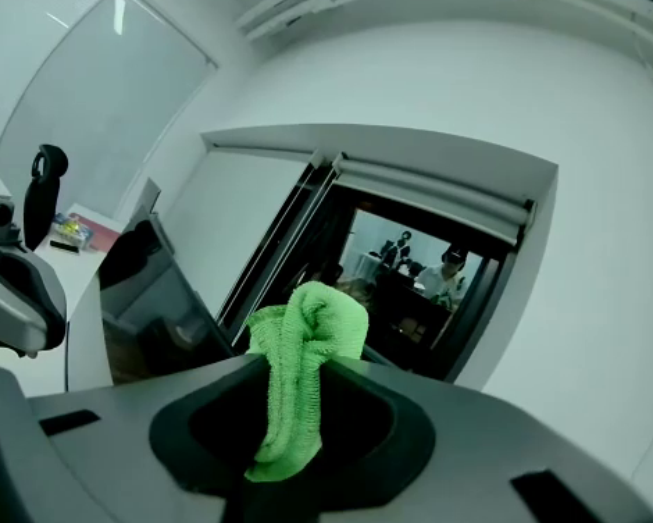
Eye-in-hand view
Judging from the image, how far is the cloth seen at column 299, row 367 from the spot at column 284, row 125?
roughly 101.9 centimeters
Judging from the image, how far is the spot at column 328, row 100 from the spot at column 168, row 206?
roughly 159.0 centimeters
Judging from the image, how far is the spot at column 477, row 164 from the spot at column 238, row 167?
roughly 124.7 centimeters
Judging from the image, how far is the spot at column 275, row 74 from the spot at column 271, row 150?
roughly 76.6 centimeters
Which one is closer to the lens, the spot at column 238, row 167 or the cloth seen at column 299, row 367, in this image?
the cloth seen at column 299, row 367
